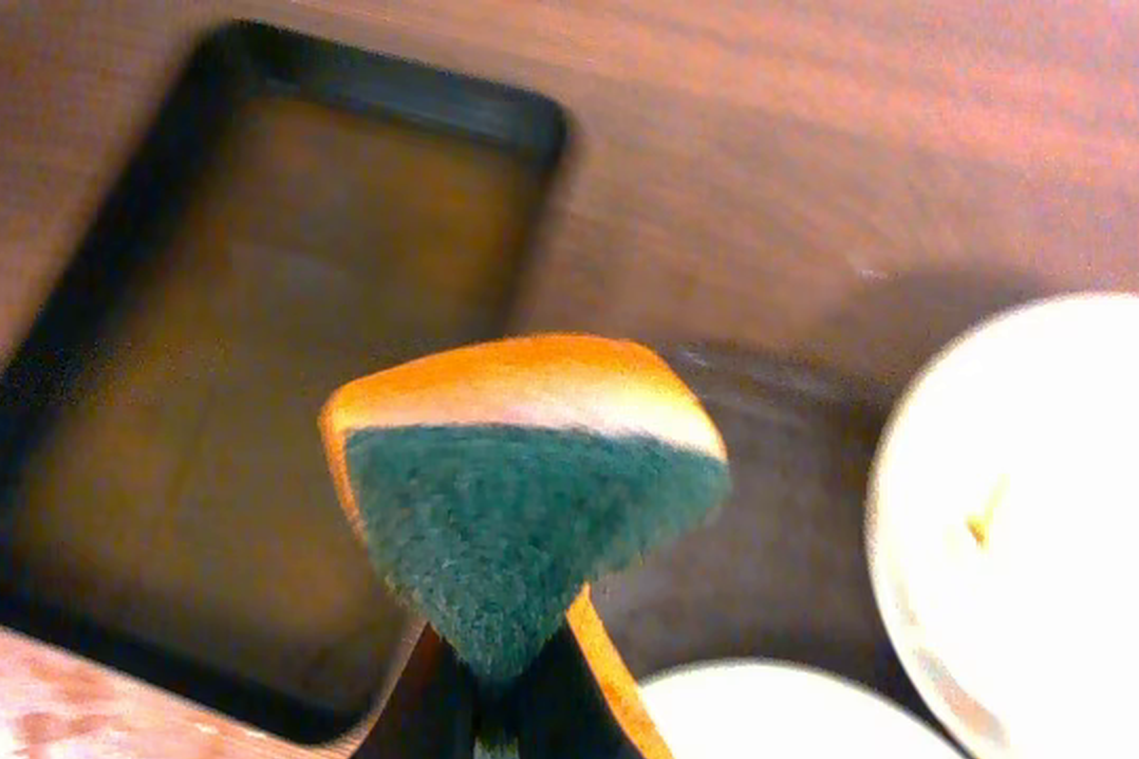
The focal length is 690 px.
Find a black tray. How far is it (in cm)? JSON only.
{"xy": [453, 136], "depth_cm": 34.0}
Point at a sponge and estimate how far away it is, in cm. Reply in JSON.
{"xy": [529, 457], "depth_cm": 6.7}
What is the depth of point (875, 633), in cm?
26.7
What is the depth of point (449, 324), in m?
0.308
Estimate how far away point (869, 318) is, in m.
0.311
